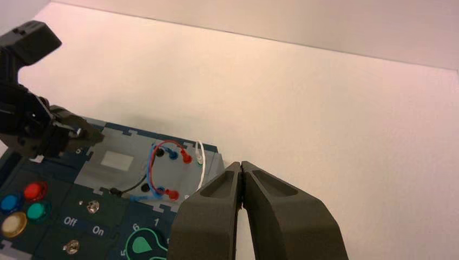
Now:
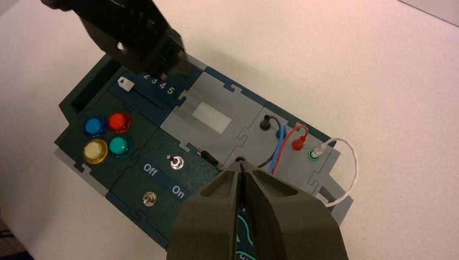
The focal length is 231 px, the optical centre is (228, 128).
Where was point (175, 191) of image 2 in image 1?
[95, 231]
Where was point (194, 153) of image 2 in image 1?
[107, 193]
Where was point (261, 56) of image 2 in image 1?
[161, 102]
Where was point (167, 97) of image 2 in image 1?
[76, 156]
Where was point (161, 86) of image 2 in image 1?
[70, 149]
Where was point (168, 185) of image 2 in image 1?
[88, 228]
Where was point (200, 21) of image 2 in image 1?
[105, 90]
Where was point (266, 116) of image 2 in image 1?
[157, 145]
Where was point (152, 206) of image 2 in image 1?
[76, 252]
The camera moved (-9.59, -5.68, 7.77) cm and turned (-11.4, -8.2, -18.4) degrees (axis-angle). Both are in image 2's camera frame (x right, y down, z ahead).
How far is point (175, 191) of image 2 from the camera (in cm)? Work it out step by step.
Match in image 1: (95, 231)
Lens distortion: small
Without the rotation = (95, 231) rotated by (11.4, 8.2, 18.4) degrees = (125, 139)
Disparity in y = 139 − 191 = -52 px
Pixels from centre = 139 − 128 = 11 px
Depth = (focal length × move down − pixels from centre × move ahead) ÷ disparity = (231 × (-5.68) − 11 × 7.77) ÷ (-52) = (-1312.08 − 85.47) ÷ (-52) = -1397.55 ÷ (-52) = 26.9 cm
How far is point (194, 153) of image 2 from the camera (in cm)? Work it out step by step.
Match in image 1: (107, 193)
Lens distortion: small
Without the rotation = (107, 193) rotated by (11.4, 8.2, 18.4) degrees = (142, 111)
Disparity in x = 142 − 194 = -52 px
Pixels from centre = 142 − 228 = -86 px
Depth = (focal length × move right − pixels from centre × move ahead) ÷ disparity = (231 × (-9.59) − (-86) × 7.77) ÷ (-52) = (-2215.29 − (-668.22)) ÷ (-52) = -1547.07 ÷ (-52) = 29.8 cm
